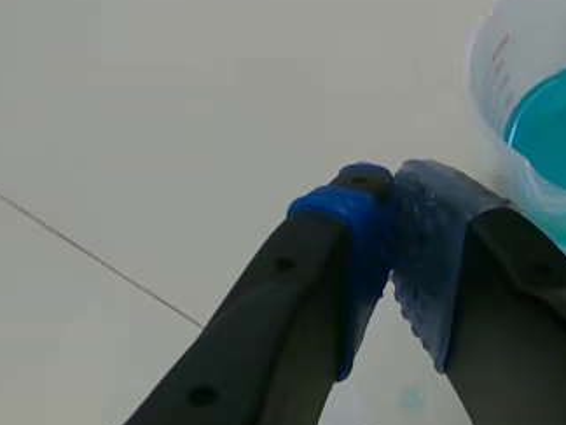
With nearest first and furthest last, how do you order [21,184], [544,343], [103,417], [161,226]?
[544,343]
[103,417]
[161,226]
[21,184]

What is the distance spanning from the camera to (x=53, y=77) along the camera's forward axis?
16.85 inches

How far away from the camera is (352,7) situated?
1.213ft

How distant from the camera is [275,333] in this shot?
0.078 metres

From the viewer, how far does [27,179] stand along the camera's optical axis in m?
0.400

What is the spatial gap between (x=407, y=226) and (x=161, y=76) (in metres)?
0.305

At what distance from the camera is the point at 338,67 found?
356 mm

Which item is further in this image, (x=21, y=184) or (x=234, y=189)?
(x=21, y=184)

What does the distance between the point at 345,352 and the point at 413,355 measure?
18.2 centimetres

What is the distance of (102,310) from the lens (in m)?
0.347

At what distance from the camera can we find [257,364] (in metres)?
0.073

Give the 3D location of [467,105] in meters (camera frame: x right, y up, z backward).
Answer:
(0.088, 0.051, -0.319)

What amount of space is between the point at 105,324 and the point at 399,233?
0.250m

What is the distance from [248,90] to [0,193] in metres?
0.156

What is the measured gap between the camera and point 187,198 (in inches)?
14.00

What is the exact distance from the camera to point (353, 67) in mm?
352

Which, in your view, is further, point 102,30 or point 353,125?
point 102,30

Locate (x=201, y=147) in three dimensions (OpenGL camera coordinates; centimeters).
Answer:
(-4.2, 3.5, -36.6)

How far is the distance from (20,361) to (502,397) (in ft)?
1.015

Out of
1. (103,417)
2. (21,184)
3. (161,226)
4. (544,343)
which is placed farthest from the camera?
(21,184)

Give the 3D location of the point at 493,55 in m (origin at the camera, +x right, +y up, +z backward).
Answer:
(0.081, 0.060, -0.256)

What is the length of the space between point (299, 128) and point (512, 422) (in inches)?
10.65

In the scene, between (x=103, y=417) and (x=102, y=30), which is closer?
(x=103, y=417)
